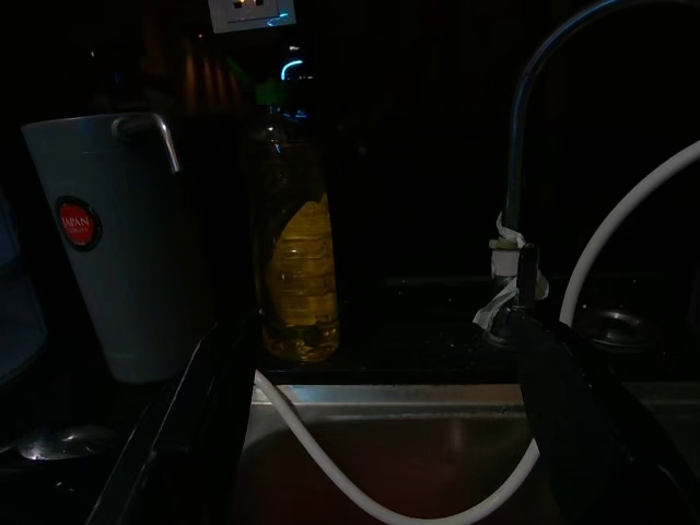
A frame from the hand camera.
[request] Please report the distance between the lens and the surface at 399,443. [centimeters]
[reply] roughly 39 centimeters
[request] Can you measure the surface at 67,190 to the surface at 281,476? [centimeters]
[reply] roughly 30 centimeters
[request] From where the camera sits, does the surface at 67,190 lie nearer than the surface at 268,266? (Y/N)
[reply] Y
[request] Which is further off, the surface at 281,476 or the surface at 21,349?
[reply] the surface at 21,349
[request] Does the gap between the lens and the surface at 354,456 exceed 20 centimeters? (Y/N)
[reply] Y
